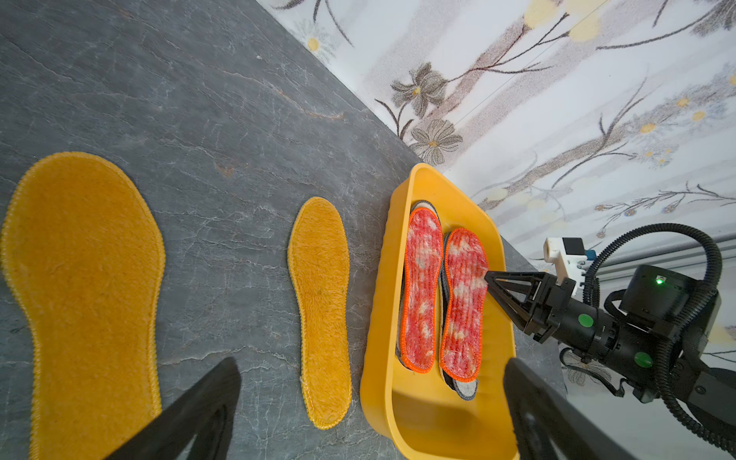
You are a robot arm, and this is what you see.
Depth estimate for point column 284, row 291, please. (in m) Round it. 0.27 meters
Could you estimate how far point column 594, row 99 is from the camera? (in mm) 433 millimeters
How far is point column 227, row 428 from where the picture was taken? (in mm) 86 millimeters
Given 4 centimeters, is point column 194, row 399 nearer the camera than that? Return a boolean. false
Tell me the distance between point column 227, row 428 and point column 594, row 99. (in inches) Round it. 24 inches
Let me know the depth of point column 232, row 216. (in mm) 264 millimeters
